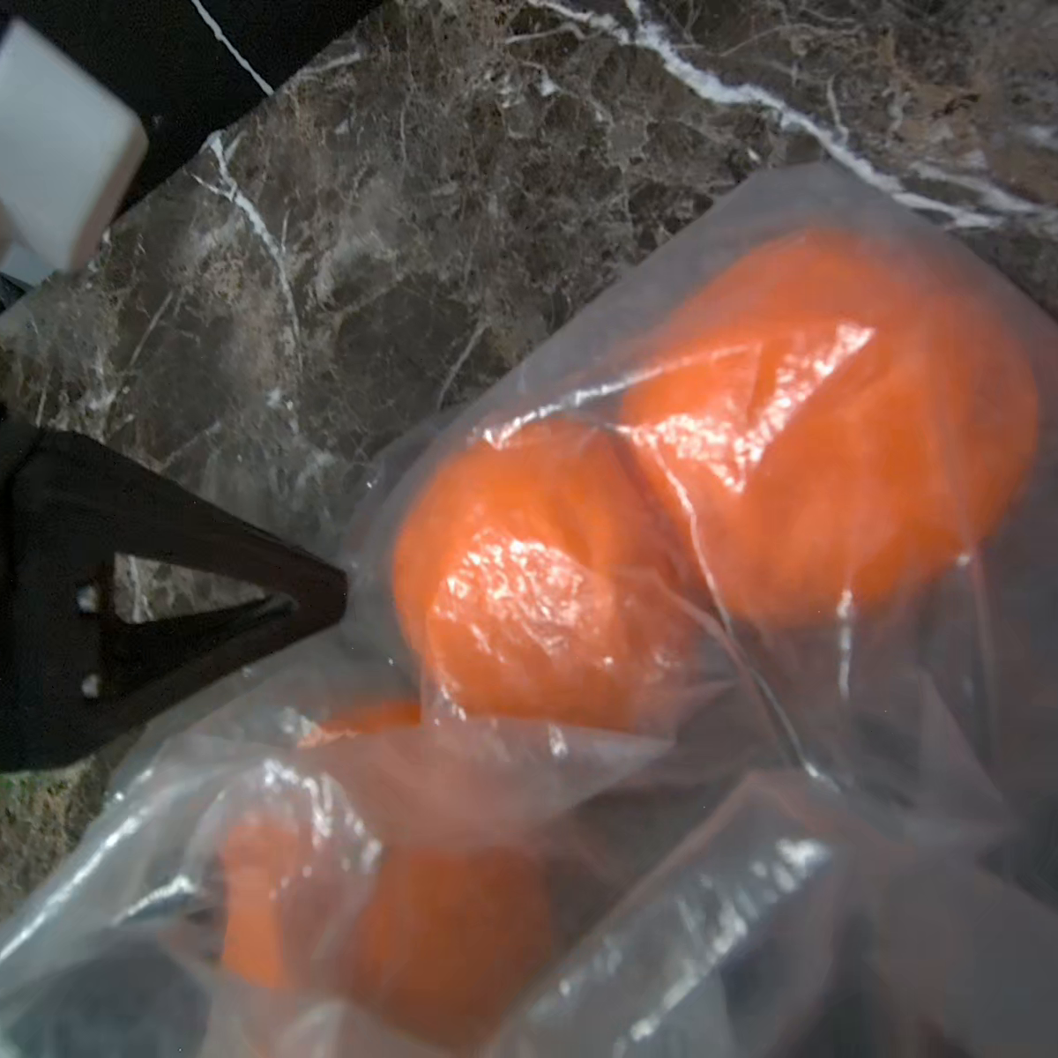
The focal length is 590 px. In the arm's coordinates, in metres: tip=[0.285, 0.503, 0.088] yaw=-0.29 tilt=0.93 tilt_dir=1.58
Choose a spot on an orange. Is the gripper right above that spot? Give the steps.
Orange: at (533, 570)
Spot straight below the gripper: (558, 858)
Gap right in the picture ≈ 0.009 m (as if seen from straight overhead; perspective puts the point's pixel left of the landing spot)
Gap up in the picture ≈ 0.055 m
Picture right, in the arm's axes = (cos(yaw), sin(yaw)) = (cos(-0.29), sin(-0.29)) = (0.958, -0.286)
Picture up, in the arm's axes = (-sin(yaw), cos(yaw)) = (0.286, 0.958)
Move = gap right · picture right + gap up · picture up = 0.009 · (0.958, -0.286) + 0.055 · (0.286, 0.958) = (0.024, 0.050) m
New position = tip + move = (0.285, 0.503) + (0.024, 0.050) = (0.309, 0.553) m
Distance to move = √(0.024² + 0.050²) = 0.055 m
Lined up (within 0.02 m)? 0.055 ≥ 0.02, so no
